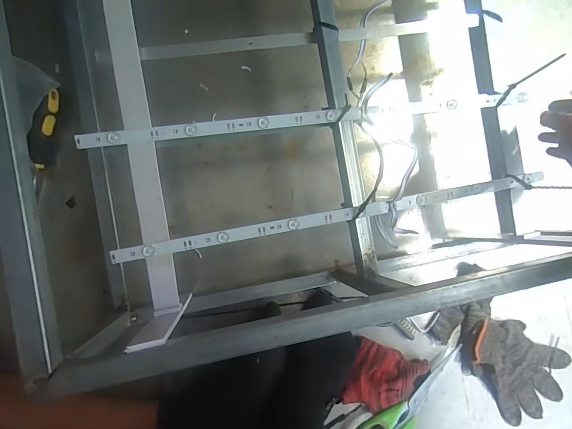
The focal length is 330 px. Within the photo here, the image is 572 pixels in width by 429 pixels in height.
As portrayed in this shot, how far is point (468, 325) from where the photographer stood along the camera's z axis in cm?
50.3

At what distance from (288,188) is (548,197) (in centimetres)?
37.8

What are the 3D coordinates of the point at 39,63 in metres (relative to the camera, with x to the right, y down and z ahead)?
(-0.310, -0.190, 0.420)

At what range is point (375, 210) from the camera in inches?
14.84

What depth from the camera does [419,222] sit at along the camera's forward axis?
20.26 inches

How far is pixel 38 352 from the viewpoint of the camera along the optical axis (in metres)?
0.23

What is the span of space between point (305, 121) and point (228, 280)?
245 mm

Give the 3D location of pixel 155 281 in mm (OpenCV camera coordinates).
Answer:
(-136, 70, 348)

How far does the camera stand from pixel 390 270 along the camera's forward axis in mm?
501

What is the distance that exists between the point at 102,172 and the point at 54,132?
0.08 m

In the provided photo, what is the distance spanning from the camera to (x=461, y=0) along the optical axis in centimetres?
51.6

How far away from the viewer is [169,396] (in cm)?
41.7

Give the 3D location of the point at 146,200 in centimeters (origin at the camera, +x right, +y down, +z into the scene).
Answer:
(-14.5, -1.5, 34.5)

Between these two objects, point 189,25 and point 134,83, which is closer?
point 134,83

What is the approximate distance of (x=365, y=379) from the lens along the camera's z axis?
470 millimetres

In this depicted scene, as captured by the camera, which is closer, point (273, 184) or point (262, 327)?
point (262, 327)

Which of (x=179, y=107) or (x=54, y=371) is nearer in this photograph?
(x=54, y=371)

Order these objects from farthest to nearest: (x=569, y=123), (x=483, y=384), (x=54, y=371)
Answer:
(x=483, y=384)
(x=569, y=123)
(x=54, y=371)

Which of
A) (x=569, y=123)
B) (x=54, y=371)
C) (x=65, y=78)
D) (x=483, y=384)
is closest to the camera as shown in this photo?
(x=54, y=371)

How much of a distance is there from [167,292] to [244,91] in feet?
0.97

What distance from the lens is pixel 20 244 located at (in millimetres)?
235

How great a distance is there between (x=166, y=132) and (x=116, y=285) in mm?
208

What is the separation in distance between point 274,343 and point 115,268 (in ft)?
0.84
